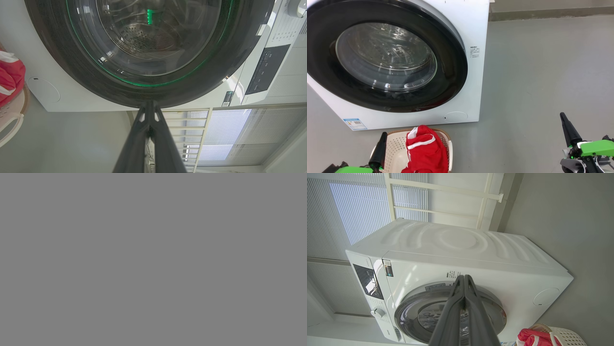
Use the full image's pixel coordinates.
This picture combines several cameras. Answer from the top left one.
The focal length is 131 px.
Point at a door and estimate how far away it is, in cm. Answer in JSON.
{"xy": [149, 91], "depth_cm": 36.9}
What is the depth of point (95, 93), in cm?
37.2
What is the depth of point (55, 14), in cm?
26.4
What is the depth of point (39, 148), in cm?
48.9
